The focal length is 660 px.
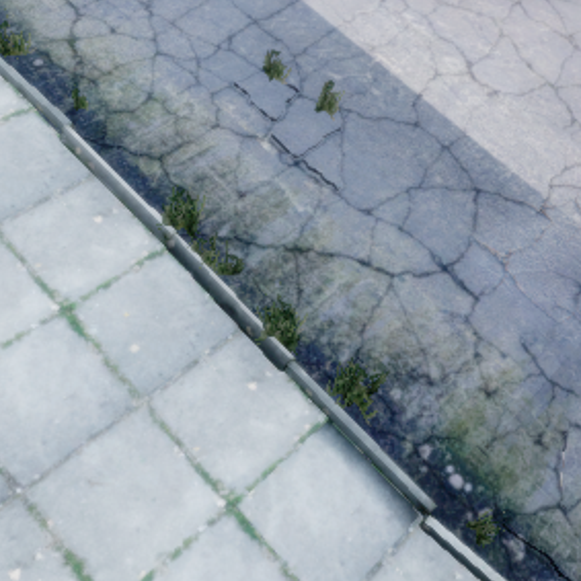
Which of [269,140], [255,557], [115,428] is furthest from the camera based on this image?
[269,140]

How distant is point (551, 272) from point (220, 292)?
10.5 ft

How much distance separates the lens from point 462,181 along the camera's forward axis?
6655mm

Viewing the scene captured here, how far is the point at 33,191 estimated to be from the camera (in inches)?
226

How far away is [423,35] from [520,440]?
4989 millimetres

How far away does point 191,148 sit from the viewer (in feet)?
20.6

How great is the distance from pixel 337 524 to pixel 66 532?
5.99 ft

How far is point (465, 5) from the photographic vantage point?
27.2 feet

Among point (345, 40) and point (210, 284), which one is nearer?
point (210, 284)

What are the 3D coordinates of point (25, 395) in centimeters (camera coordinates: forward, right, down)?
(480, -190, 75)

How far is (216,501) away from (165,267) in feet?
6.51

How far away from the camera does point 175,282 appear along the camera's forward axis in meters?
5.49

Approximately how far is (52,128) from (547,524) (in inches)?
213

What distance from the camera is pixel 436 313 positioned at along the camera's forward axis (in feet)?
18.9

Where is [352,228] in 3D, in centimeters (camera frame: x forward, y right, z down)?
(610, 58, -57)

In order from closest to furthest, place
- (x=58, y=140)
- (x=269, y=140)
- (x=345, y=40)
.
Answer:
(x=58, y=140) → (x=269, y=140) → (x=345, y=40)

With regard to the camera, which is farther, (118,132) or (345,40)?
(345,40)

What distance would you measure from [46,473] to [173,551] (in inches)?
40.3

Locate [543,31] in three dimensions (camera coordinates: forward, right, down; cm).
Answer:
(829, 324, -331)

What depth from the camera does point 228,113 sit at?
661cm

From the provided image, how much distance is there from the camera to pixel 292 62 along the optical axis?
23.4 feet

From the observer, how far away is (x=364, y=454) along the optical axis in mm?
4973

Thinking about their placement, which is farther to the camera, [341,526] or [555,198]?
[555,198]
